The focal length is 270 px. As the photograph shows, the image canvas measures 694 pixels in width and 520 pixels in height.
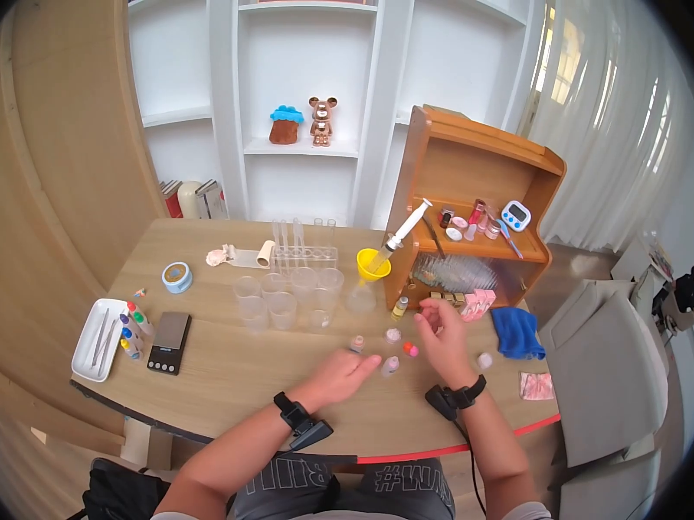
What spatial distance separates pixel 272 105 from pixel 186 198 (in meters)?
0.782

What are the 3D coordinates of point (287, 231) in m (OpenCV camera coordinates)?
(-0.117, -0.056, 0.515)

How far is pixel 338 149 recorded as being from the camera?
131.2 cm

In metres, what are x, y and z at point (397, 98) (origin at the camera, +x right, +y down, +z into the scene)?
(0.249, -0.753, 1.063)

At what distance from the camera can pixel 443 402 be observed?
380 millimetres

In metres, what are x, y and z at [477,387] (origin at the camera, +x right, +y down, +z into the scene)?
(0.210, 0.200, 0.350)

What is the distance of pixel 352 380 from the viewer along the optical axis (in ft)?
1.179

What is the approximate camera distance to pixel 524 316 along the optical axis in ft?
1.825

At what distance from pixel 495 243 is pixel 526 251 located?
3.57 inches

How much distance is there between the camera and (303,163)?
1.351 meters

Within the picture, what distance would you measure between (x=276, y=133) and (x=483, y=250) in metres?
1.193

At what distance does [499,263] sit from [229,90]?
4.229ft

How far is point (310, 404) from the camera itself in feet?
1.156

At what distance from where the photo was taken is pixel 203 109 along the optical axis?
3.341 feet

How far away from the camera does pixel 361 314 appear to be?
0.553m

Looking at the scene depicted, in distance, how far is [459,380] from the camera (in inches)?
14.09
